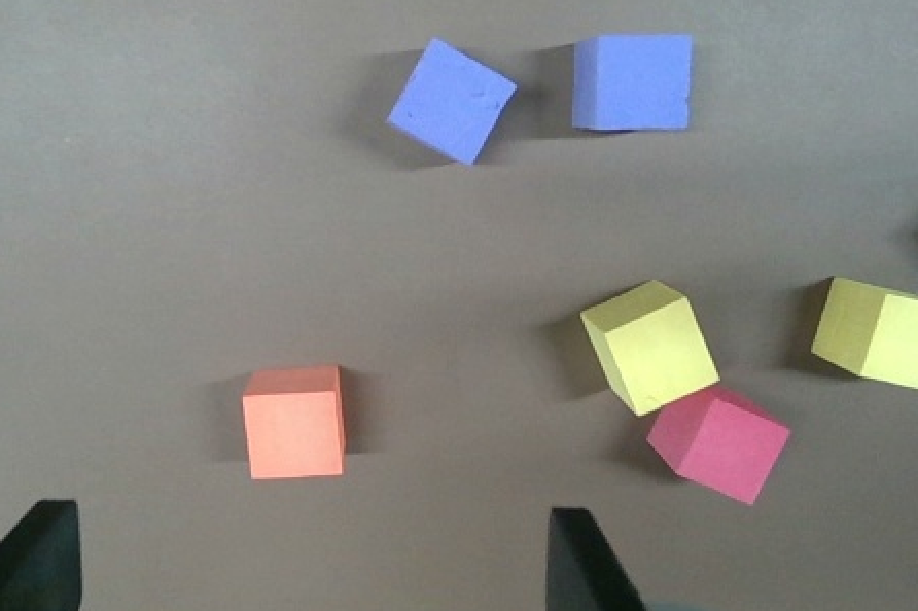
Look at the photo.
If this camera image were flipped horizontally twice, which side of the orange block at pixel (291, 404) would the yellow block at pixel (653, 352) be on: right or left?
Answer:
right
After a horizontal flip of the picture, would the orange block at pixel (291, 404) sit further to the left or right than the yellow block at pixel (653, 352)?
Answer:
right
